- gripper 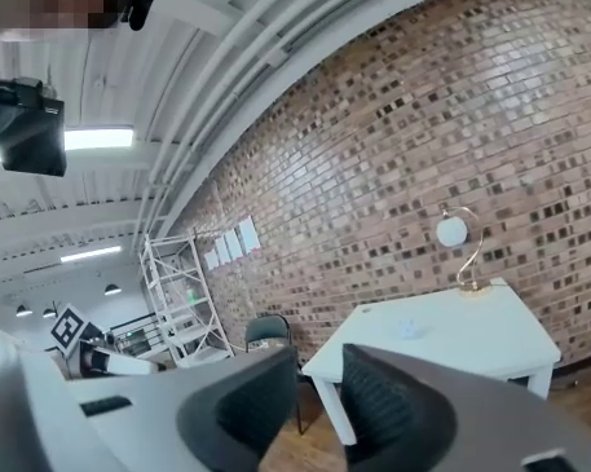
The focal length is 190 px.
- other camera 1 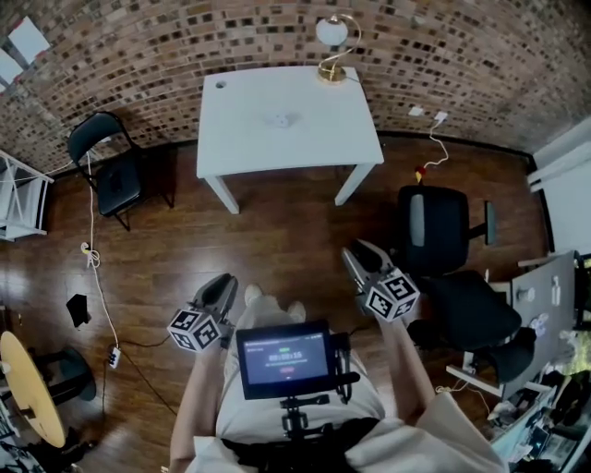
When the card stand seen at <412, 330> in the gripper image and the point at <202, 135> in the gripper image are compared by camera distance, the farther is the point at <202, 135> in the gripper image.
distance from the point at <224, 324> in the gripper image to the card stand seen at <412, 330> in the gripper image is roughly two hundred fifty-one centimetres
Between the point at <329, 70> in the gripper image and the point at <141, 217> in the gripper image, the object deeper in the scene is the point at <141, 217> in the gripper image.
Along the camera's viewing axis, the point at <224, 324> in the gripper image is two hundred forty-seven centimetres out.
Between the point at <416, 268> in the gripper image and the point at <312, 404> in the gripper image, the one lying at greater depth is the point at <312, 404> in the gripper image.
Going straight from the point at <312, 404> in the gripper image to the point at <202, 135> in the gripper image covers two hundred sixty-two centimetres.
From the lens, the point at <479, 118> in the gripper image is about sixty-three centimetres away.
